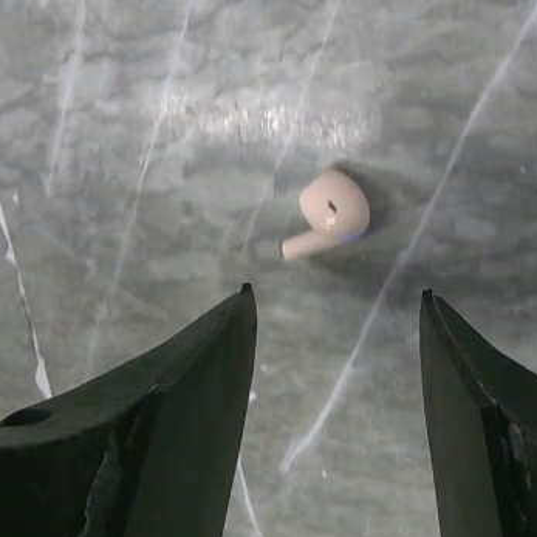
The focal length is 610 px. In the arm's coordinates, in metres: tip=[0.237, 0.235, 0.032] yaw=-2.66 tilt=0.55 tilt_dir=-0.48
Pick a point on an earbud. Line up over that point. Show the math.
Earbud: pixel (335, 205)
Where the gripper would land: (361, 272)
Gap right in the image ~ -0.004 m
Gap up in the image ~ 0.023 m
Image right, in the arm's axes = (cos(yaw), sin(yaw)) = (cos(-2.66), sin(-2.66)) = (-0.886, -0.463)
Image up, in the arm's axes = (-sin(yaw), cos(yaw)) = (0.463, -0.886)
Move = gap right * image right + gap up * image up = -0.004 * (-0.886, -0.463) + 0.023 * (0.463, -0.886) = (0.014, -0.019) m
Goal = tip + move = (0.237, 0.235) + (0.014, -0.019) = (0.251, 0.216) m
Length of the move = sqrt(0.014**2 + (-0.019)**2) = 0.024 m
Lined up already (within 0.02 m)? 0.024 >= 0.02, so no
